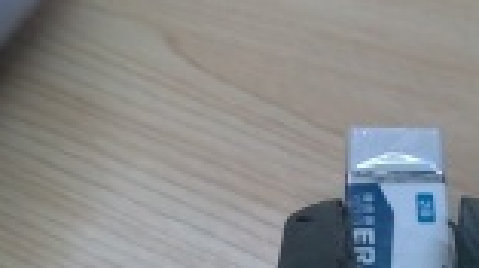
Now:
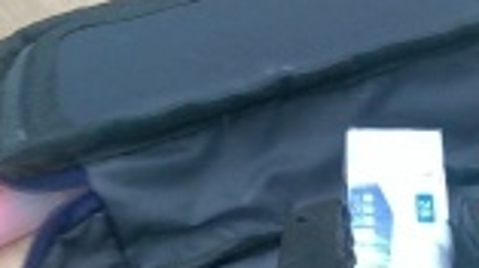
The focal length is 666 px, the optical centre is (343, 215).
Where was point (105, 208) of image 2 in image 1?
out of view
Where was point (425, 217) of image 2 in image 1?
moved
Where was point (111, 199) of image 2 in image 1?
out of view
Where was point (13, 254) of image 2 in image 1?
out of view
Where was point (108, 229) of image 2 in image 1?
out of view
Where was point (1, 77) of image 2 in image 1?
out of view
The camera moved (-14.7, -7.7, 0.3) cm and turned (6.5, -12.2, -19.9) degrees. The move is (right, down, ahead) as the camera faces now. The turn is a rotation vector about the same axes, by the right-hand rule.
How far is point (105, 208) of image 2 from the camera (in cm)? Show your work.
Same point in image 1: out of view, so can't triangulate
Estimated depth ≈ 18.6 cm
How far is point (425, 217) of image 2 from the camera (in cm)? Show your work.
Same point in image 1: it moved, so can't triangulate
Estimated depth ≈ 10.9 cm
